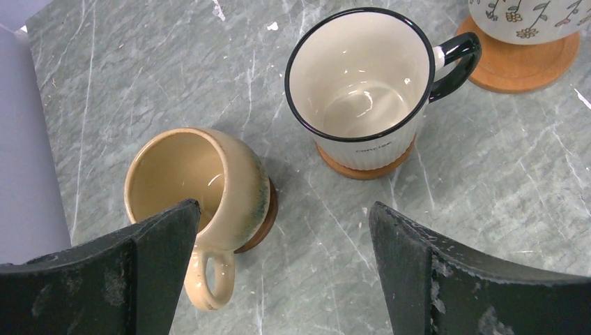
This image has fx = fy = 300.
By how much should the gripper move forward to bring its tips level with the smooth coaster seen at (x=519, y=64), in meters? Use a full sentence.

The approach-axis offset between the TCP and the smooth coaster seen at (x=519, y=64) is 0.146 m.

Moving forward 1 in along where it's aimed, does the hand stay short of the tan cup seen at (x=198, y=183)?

Yes.

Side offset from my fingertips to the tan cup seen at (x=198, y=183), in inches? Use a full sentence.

Compared with the fingertips, the tan cup seen at (x=198, y=183) sits off to the side by 3.3 in to the left.

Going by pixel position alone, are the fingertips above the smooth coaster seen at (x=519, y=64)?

No.

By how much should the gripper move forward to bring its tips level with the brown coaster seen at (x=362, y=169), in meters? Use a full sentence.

Measured along the approach axis, the fingertips are short of the brown coaster seen at (x=362, y=169) by 0.072 m.

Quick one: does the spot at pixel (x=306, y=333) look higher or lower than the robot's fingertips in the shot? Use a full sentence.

The spot at pixel (x=306, y=333) is lower in the shot.

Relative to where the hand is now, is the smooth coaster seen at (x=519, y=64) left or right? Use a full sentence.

Aligning the TCP with the smooth coaster seen at (x=519, y=64) requires a shift to the right.

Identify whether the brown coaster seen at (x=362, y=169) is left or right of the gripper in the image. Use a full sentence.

To bring the tool in line with the brown coaster seen at (x=362, y=169), nudge it right.

